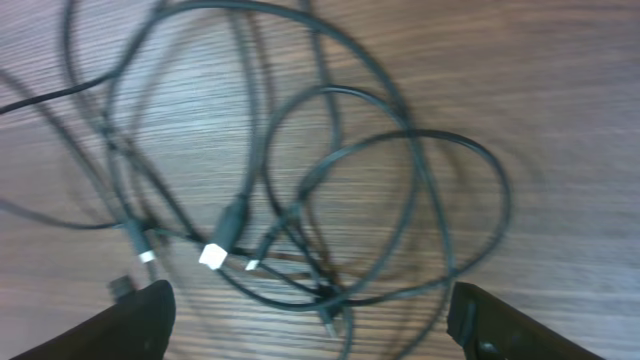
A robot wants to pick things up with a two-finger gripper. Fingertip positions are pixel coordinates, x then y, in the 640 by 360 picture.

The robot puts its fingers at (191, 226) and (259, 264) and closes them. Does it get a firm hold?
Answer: Yes

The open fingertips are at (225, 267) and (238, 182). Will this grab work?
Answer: No

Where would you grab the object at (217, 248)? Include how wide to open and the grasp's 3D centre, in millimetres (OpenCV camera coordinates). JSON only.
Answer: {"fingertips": [[205, 217], [254, 247]], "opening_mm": 36, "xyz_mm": [-53, 32, 199]}

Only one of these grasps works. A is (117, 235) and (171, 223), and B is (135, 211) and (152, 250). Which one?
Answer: A

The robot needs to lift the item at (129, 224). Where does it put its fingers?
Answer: [[126, 246], [164, 216]]

